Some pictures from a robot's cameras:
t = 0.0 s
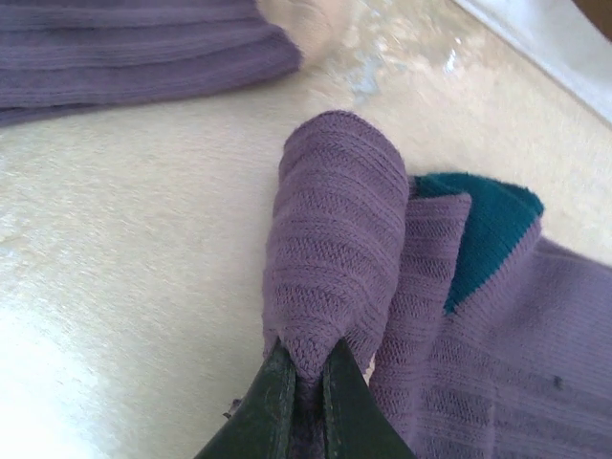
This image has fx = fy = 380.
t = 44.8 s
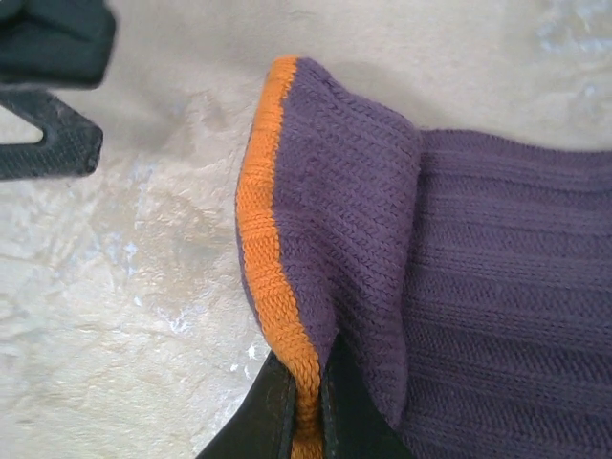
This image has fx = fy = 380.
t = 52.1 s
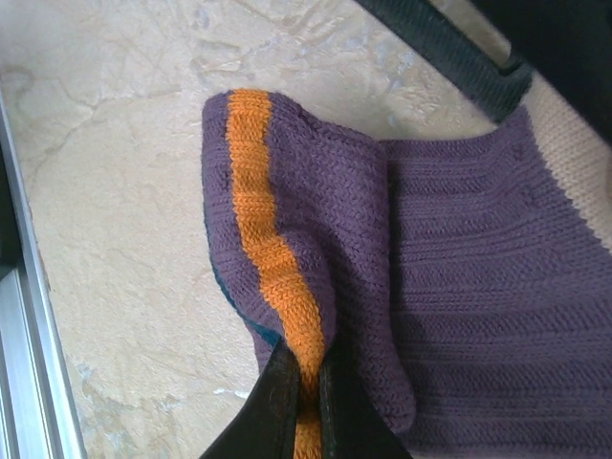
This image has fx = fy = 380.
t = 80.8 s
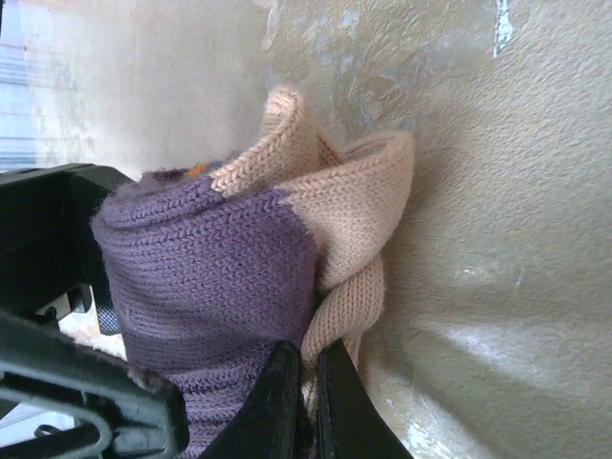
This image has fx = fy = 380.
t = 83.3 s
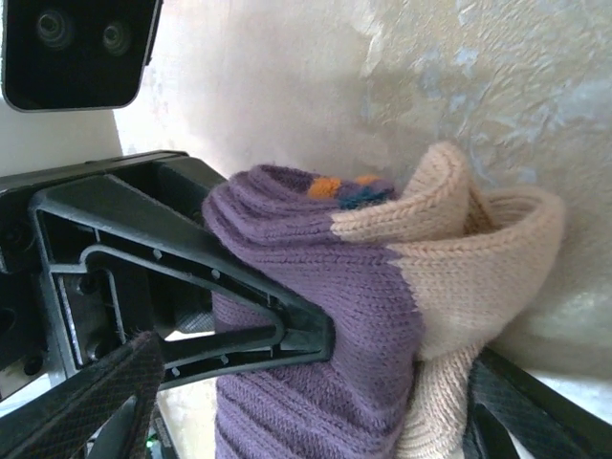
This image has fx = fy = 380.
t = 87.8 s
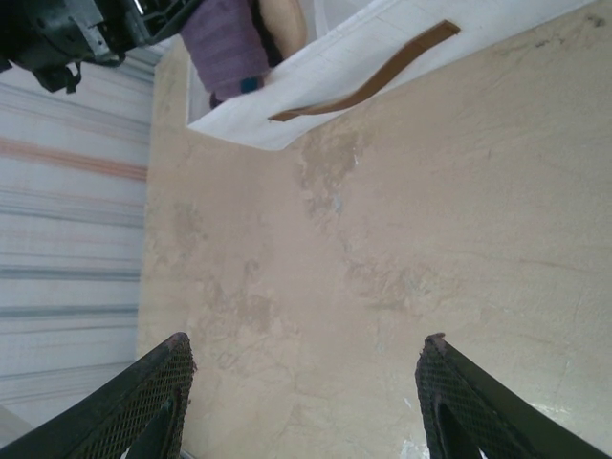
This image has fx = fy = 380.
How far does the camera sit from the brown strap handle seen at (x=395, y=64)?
26.3 cm
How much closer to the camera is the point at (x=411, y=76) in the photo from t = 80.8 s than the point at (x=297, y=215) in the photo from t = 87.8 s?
31.0 cm
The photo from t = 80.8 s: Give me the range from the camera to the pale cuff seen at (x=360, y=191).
6.8 cm
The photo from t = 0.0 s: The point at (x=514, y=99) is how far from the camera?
16.4 cm
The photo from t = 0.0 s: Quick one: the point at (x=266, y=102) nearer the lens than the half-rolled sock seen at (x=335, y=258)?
no
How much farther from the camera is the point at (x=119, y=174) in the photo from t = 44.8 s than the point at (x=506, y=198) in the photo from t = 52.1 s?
6.4 cm
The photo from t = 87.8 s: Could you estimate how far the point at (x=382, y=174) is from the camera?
31.5 cm
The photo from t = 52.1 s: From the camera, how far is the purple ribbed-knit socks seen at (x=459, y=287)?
9.4 cm
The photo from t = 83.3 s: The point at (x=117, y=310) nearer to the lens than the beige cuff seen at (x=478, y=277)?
no
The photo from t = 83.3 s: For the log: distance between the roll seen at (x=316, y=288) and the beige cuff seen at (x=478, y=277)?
3.1 cm
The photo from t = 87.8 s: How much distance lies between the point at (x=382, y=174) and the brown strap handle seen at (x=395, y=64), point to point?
8.7 cm
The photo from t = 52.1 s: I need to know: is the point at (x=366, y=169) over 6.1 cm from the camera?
yes
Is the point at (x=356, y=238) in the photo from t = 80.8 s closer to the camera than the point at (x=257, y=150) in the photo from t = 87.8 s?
yes
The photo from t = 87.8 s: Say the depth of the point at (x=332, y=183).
36.0 cm
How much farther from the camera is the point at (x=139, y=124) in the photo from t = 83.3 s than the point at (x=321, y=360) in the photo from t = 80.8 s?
32.2 cm
